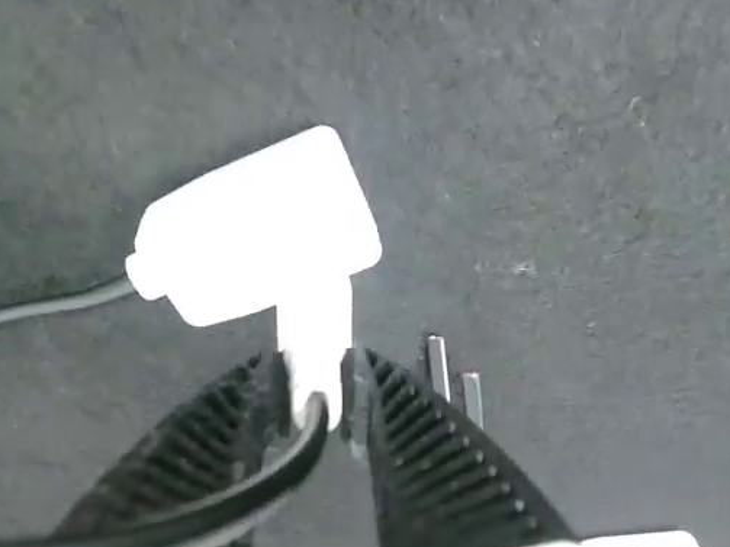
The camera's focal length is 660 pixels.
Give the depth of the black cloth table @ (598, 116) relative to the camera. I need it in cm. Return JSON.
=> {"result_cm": 15.9}
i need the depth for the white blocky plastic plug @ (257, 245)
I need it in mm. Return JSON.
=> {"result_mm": 144}
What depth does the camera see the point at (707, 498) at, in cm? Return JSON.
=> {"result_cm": 23.9}
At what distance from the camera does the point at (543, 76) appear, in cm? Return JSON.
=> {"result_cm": 15.2}
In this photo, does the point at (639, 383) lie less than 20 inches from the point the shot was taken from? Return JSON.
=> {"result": true}
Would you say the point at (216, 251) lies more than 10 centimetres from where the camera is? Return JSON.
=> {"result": true}
